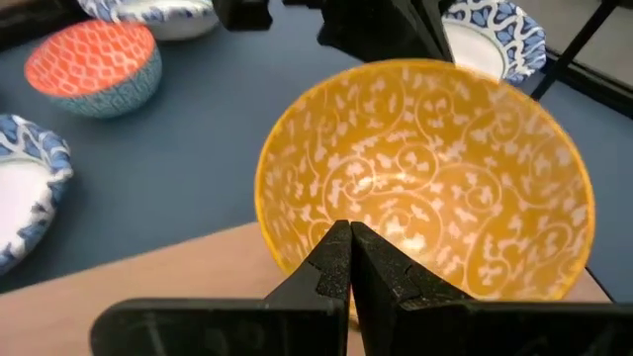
Question: Pulling the orange lattice-patterned bowl located at 413,149 toward the side edge of the photo it's closest to: right or left?
[A] left
[B] right
Answer: B

Question: Which half of the photo would a careless crop have to discard to lose the orange-lined bowl located at 93,67, right or left?
[A] left
[B] right
Answer: A

Question: Is a small rightward camera yaw a good way to centre the orange lattice-patterned bowl located at 413,149?
[A] yes
[B] no
Answer: A

